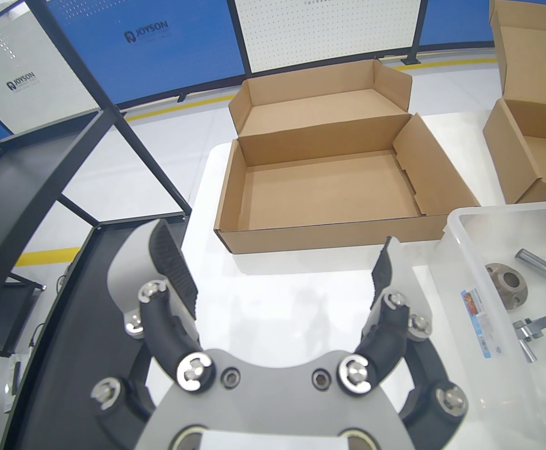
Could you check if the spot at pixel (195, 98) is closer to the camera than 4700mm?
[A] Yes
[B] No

A

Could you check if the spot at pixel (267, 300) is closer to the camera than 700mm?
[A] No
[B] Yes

B

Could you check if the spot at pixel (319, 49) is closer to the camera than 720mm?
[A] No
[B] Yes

A

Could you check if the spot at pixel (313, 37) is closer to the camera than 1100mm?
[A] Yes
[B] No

B

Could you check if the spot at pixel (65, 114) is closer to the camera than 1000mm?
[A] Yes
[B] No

B

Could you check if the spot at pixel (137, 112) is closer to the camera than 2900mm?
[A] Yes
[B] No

A

